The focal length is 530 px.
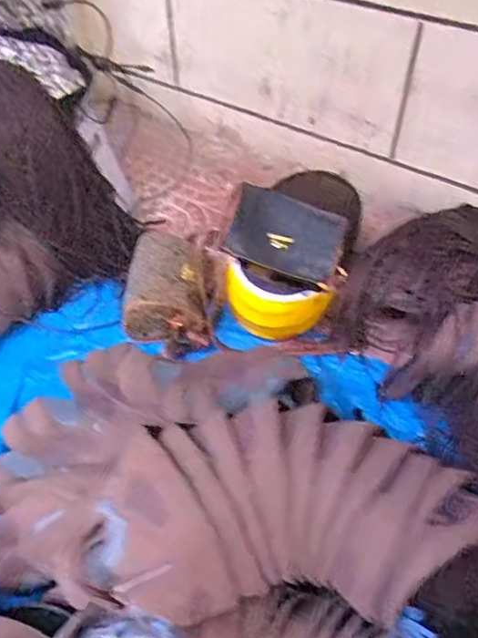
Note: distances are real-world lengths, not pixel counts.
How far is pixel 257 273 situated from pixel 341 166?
0.617 m

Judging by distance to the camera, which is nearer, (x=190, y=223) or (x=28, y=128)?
(x=28, y=128)

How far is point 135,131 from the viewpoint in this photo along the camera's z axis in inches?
55.05

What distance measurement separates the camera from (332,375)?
3.184ft

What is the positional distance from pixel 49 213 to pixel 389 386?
29.24 inches

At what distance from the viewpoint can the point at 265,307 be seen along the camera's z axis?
951 millimetres

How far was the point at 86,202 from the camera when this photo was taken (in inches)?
44.67

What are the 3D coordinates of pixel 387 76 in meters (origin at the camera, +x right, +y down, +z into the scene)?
(0.332, -0.539, 1.204)

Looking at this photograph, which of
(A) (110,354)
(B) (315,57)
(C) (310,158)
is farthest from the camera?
(C) (310,158)

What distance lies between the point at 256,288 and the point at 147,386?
262 mm

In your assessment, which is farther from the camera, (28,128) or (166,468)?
(28,128)

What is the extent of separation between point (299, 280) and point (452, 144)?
555mm

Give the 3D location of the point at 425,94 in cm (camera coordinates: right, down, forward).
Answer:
(41.4, -49.5, 118.8)

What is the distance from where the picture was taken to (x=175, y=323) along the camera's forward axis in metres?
1.014

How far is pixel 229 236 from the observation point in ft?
3.175

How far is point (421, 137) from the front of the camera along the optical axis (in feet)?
4.123

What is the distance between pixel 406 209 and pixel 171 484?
3.824ft

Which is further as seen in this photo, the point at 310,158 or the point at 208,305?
the point at 310,158

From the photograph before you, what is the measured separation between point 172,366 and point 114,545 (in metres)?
0.447

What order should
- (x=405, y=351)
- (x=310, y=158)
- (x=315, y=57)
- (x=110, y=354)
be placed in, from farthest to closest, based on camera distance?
(x=310, y=158) > (x=315, y=57) > (x=405, y=351) > (x=110, y=354)

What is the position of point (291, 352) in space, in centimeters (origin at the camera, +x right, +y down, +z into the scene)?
(10.5, 6.6, 104.0)

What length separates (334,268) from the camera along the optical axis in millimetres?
978

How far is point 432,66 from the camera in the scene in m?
1.133
